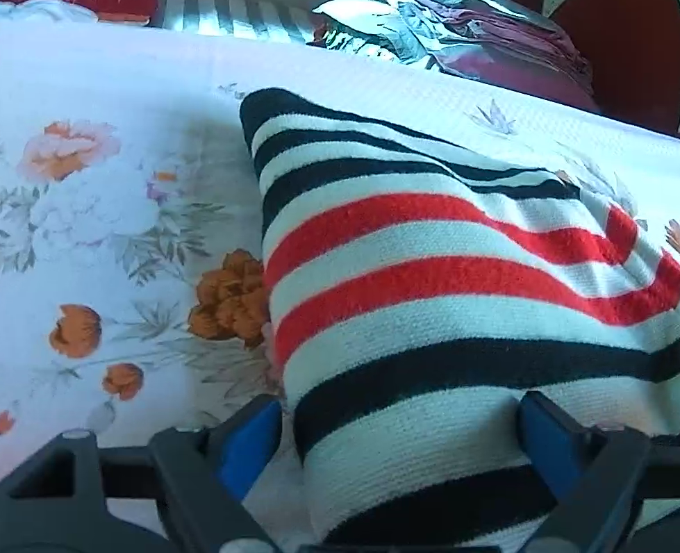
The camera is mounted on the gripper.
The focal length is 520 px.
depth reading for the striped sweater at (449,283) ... 16.1 cm
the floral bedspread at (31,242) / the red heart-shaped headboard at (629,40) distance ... 147.9 cm
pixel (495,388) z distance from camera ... 14.3 cm
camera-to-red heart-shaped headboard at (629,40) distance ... 115.7 cm
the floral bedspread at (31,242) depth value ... 20.6 cm
